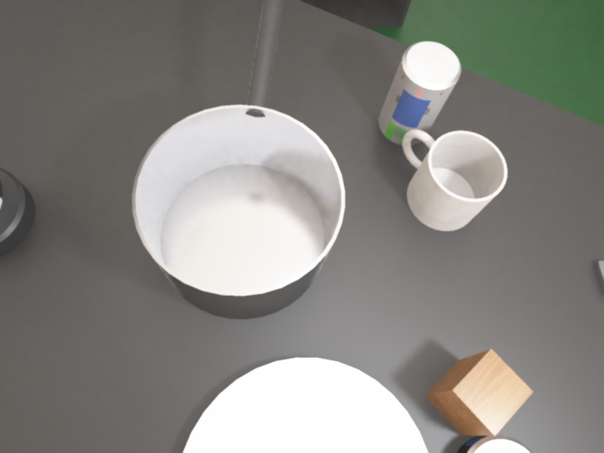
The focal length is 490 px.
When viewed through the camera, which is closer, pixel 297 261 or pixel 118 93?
pixel 297 261

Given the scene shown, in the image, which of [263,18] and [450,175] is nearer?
[263,18]

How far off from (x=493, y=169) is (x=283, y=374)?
1.074 feet

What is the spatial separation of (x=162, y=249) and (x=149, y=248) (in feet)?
0.387

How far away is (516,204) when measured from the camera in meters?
0.622

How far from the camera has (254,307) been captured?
1.598ft

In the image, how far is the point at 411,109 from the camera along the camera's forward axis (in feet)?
1.868

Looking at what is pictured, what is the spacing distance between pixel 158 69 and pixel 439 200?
1.318 ft

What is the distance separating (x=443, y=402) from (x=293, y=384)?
0.494ft

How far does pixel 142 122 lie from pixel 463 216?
1.334ft

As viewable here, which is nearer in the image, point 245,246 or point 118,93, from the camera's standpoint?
point 245,246

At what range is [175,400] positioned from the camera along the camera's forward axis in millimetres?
502

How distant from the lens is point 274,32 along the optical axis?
0.529 metres

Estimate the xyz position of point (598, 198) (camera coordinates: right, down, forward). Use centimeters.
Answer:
(38.0, -3.5, 63.5)

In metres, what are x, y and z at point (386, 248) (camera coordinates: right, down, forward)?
(0.100, 0.025, 0.585)

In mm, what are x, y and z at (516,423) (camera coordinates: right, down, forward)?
(226, 208, 521)

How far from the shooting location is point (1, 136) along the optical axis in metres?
0.598

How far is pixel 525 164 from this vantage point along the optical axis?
25.41 inches

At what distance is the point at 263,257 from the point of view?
563 mm

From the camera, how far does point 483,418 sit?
443 mm

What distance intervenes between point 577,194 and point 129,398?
58.6 cm
